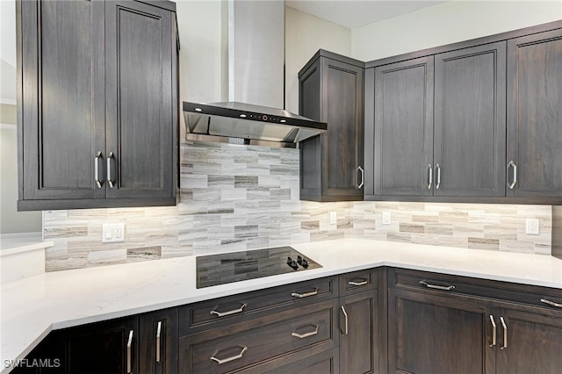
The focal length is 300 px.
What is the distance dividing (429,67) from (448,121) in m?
0.44

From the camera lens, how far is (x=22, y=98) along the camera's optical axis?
1.36 m

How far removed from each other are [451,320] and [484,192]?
89 cm

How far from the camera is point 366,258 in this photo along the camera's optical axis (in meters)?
2.13

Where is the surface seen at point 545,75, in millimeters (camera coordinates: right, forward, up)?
(1671, 1914, 701)

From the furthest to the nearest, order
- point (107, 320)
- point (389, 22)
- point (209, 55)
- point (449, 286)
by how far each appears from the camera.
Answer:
point (389, 22)
point (209, 55)
point (449, 286)
point (107, 320)

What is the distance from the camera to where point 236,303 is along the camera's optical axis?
1529mm

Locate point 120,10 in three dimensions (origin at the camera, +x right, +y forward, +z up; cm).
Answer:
(-82, 155, 90)

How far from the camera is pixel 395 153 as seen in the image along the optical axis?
243 centimetres

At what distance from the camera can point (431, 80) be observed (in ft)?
7.48

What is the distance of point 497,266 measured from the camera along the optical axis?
188 cm

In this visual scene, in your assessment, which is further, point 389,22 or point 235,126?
point 389,22

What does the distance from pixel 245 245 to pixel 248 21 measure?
1628 millimetres

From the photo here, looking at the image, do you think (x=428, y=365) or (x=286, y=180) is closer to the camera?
(x=428, y=365)

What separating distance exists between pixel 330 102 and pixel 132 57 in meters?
1.40

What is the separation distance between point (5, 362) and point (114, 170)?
2.88 feet

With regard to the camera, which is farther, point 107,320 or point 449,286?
point 449,286

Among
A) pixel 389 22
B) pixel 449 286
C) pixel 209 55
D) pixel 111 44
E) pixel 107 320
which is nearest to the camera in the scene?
pixel 107 320

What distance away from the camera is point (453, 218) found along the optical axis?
8.14ft

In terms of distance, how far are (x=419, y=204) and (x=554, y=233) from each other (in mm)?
890

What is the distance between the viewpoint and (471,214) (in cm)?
240

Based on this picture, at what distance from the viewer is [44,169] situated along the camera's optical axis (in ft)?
4.59

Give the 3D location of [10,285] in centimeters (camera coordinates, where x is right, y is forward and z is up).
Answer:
(-135, 151, -49)
